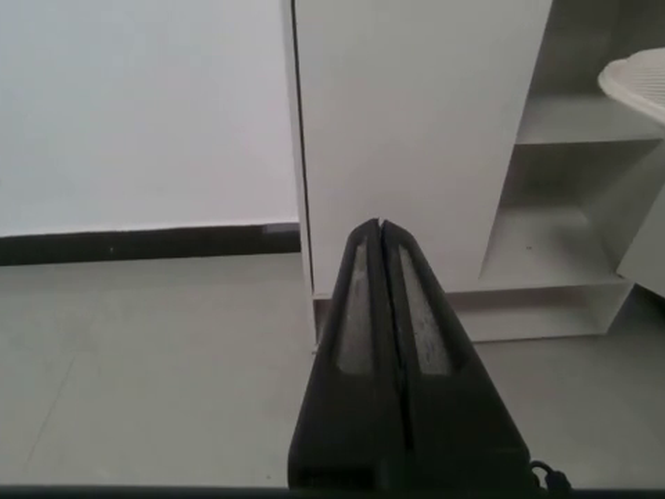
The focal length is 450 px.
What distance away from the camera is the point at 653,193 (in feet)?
2.186

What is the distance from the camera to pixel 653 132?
0.625 m

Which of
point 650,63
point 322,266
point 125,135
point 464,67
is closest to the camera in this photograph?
point 650,63

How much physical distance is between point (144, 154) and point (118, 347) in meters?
0.360

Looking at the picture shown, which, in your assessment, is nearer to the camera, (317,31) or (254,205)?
(317,31)

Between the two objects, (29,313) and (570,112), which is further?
(29,313)

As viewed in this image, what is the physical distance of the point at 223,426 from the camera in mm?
722

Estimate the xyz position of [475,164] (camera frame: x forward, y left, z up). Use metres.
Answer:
(0.576, -0.183, 0.110)

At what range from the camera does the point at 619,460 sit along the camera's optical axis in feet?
2.220

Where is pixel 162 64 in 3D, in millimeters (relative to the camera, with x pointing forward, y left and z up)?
(750, 282, 306)

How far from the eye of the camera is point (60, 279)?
3.078 feet

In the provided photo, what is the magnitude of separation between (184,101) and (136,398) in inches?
20.25

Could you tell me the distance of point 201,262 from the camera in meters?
0.970

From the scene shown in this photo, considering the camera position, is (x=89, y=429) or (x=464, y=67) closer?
(x=464, y=67)

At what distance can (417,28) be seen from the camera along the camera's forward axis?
466 millimetres

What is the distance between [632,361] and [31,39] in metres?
1.164

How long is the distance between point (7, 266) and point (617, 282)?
47.04 inches

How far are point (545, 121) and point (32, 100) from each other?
834 mm

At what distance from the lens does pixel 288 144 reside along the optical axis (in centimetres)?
84.8

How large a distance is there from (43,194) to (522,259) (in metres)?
0.912

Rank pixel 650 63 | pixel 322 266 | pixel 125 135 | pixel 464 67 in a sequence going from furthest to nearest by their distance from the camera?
pixel 125 135 → pixel 322 266 → pixel 464 67 → pixel 650 63

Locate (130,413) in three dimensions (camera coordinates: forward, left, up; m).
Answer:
(0.738, 0.333, -0.270)

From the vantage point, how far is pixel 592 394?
76.2 cm
